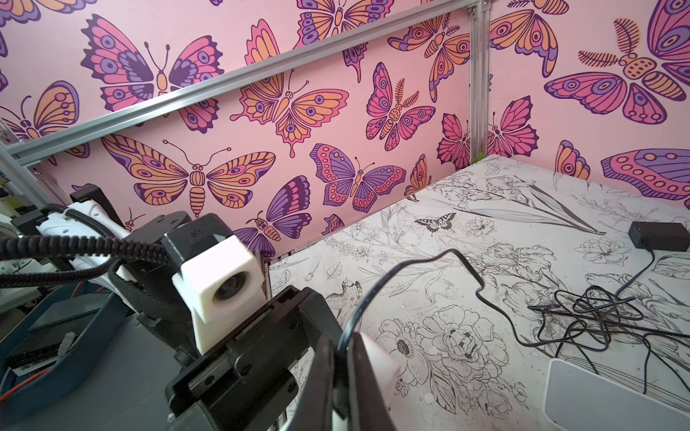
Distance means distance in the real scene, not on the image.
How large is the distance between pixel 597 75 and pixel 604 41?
53 mm

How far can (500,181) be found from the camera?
0.60 meters

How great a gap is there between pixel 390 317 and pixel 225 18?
0.60m

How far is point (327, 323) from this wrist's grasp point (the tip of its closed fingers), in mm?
85

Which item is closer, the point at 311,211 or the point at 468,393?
the point at 468,393

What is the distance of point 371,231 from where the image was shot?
598mm

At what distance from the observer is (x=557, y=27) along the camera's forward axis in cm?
48.7

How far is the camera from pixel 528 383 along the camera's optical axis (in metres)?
0.28

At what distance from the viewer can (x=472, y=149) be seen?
0.77 m

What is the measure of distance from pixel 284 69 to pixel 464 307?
534 millimetres

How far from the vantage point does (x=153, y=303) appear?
199 mm

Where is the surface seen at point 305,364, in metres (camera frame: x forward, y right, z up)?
(0.385, -0.052, -0.229)

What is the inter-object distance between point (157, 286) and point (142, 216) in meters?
0.48

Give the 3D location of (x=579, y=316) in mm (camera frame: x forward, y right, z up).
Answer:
(322, 320, -133)

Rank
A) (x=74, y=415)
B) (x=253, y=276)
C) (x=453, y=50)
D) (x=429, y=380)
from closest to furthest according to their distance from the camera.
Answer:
(x=253, y=276) < (x=429, y=380) < (x=74, y=415) < (x=453, y=50)

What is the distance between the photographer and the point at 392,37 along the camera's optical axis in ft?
1.88

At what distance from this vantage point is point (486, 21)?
1.975 ft

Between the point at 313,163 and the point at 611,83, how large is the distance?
0.60 meters

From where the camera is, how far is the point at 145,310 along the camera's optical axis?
0.21 meters

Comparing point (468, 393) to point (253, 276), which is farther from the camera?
point (468, 393)

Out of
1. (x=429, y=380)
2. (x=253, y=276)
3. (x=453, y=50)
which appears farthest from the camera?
(x=453, y=50)

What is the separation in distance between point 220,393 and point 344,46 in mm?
584

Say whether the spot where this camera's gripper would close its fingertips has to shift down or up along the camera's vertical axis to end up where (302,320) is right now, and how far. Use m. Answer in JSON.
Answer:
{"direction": "down", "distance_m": 0.029}

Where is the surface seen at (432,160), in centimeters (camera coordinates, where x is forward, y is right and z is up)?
(74.5, 28.7, 14.1)

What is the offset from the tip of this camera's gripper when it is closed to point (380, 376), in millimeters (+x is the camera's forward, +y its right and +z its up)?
(21, 21, -23)

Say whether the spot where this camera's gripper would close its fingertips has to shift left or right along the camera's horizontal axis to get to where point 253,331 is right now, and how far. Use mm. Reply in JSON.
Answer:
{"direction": "left", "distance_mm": 59}

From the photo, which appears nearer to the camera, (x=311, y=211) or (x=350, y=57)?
(x=350, y=57)
